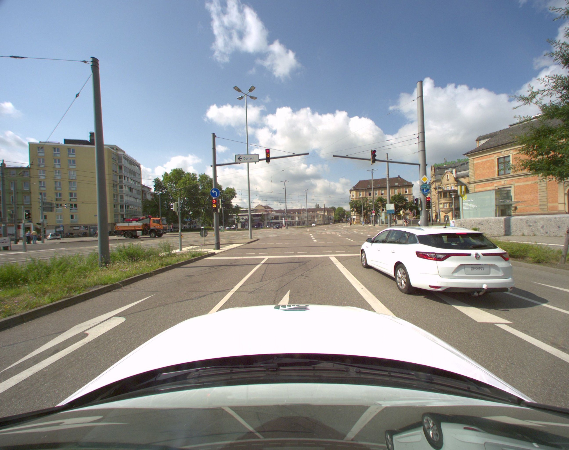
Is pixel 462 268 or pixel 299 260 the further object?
pixel 299 260

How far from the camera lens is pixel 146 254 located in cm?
921

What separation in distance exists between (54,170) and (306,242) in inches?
2720

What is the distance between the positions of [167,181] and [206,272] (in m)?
67.2

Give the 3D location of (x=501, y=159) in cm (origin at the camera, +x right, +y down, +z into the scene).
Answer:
(774, -230, 775)

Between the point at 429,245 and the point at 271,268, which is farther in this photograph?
the point at 271,268

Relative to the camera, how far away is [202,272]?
271 inches

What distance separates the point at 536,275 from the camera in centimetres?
595

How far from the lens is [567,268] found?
6.23 meters

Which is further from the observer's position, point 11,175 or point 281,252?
point 11,175

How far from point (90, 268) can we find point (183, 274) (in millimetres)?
3613

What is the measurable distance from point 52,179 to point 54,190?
2.61 metres

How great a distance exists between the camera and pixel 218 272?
6.90 m

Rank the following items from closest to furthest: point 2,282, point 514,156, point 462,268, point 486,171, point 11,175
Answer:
point 462,268, point 2,282, point 514,156, point 486,171, point 11,175

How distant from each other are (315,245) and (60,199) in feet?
226

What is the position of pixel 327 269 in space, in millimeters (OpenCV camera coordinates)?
(1301, 1506, 7138)

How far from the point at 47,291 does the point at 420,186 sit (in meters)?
17.5

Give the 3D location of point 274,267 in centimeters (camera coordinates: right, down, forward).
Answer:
(-51, 154, 760)

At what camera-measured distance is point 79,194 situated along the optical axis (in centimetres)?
5302

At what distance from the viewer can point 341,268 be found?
734cm

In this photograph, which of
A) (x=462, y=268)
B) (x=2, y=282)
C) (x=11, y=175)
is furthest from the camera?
(x=11, y=175)

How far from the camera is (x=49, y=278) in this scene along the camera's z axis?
5758 mm

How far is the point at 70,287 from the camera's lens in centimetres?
492
